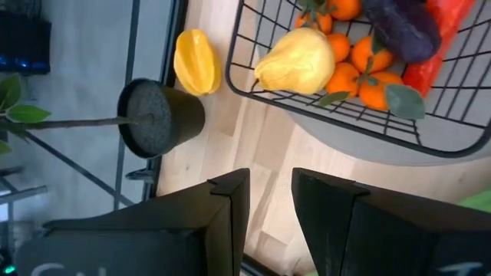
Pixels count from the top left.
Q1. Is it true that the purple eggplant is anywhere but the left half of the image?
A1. yes

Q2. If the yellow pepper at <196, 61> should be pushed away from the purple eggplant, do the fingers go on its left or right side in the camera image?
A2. right

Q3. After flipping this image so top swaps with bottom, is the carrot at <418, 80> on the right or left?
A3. right

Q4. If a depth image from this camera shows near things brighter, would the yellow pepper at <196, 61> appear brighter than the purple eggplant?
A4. no

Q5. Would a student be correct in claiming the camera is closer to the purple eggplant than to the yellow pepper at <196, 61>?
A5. yes

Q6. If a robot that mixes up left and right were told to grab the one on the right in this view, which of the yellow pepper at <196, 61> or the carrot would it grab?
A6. the yellow pepper

